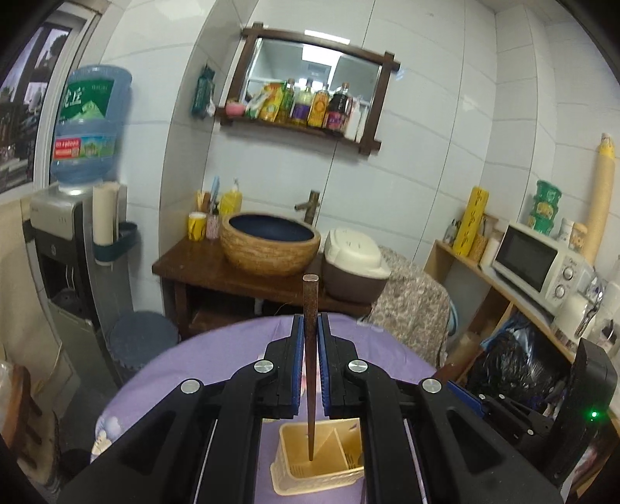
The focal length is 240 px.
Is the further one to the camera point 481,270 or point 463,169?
point 463,169

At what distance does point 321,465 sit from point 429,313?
76.5 centimetres

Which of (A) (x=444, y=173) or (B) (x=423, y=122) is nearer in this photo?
(B) (x=423, y=122)

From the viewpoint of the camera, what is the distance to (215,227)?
98.3 cm

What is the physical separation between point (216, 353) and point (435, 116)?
137.6 centimetres

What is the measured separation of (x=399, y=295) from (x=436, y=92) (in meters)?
1.078

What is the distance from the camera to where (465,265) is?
3.822 feet

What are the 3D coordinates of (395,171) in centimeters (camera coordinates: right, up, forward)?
(42.4, 44.4, 107.5)

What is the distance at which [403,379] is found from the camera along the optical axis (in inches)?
19.25

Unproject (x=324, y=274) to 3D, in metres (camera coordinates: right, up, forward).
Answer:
(0.046, -0.048, 0.800)

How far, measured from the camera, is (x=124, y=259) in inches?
28.18

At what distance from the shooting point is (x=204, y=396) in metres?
0.064

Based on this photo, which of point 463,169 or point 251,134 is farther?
point 463,169

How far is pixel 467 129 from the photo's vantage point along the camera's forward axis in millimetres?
975

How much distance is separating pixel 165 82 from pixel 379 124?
0.941m

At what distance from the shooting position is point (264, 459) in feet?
0.886

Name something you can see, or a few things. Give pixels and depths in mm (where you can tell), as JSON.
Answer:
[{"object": "microwave", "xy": [539, 264]}, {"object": "cream utensil basket", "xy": [306, 477]}, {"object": "purple-clothed worktop", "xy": [217, 349], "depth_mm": 463}, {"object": "water dispenser", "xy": [78, 240]}, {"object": "rice cooker", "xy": [355, 264], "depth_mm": 716}, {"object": "dark wooden chopstick", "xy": [310, 349]}]

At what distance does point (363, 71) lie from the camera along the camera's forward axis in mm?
867
